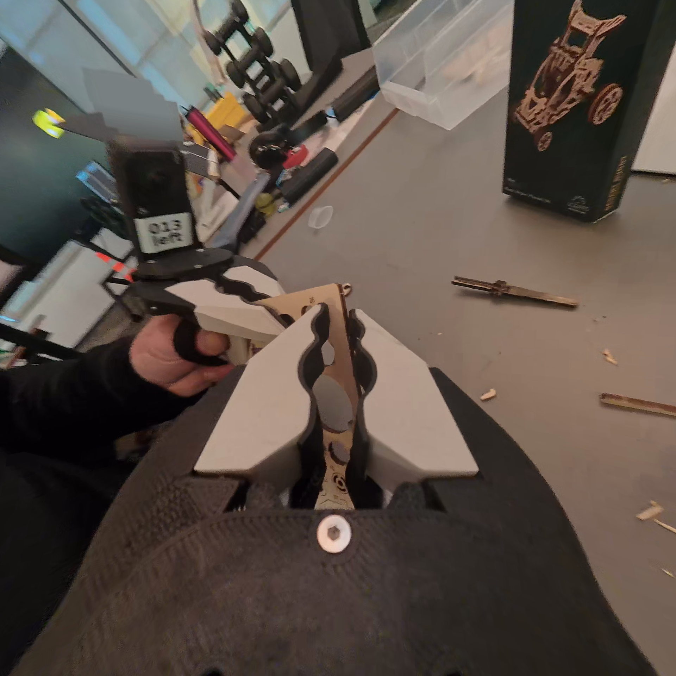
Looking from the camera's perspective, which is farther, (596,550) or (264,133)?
(264,133)

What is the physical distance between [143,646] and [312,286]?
388mm

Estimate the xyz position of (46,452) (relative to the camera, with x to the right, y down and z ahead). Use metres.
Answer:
(-0.308, 0.121, 0.299)

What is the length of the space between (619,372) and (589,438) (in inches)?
1.77

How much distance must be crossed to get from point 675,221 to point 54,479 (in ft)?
1.655

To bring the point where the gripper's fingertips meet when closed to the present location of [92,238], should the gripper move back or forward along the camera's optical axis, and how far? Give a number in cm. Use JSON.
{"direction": "forward", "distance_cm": 273.2}

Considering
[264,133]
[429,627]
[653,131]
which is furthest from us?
[264,133]

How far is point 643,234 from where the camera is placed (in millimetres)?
200

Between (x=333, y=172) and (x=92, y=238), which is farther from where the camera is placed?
(x=92, y=238)

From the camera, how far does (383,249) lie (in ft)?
1.175

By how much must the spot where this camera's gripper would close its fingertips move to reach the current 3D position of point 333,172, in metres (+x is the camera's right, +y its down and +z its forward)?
(-0.008, -0.310, 0.403)

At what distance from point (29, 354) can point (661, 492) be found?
3083mm

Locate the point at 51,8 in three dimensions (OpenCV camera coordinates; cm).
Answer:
(-294.9, -338.7, 291.7)

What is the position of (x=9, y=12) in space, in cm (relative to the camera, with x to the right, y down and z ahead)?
(-326.8, -324.0, 282.3)

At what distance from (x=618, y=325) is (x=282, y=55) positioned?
512.8cm

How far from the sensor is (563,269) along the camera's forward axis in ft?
0.721

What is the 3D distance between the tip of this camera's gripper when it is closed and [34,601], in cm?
24.1

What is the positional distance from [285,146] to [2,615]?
79.5 centimetres

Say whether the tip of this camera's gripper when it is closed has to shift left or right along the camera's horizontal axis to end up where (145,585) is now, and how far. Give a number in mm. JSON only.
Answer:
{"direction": "left", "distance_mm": 30}

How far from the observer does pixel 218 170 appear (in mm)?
765

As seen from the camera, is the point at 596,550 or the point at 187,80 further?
the point at 187,80

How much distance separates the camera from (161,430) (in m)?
1.755

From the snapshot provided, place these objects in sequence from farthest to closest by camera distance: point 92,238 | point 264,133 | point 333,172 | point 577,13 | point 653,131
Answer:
point 92,238
point 264,133
point 333,172
point 653,131
point 577,13

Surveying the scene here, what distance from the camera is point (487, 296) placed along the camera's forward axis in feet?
0.804

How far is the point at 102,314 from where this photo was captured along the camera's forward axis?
3951 millimetres

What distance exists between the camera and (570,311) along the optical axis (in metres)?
0.203

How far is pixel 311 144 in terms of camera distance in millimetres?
712
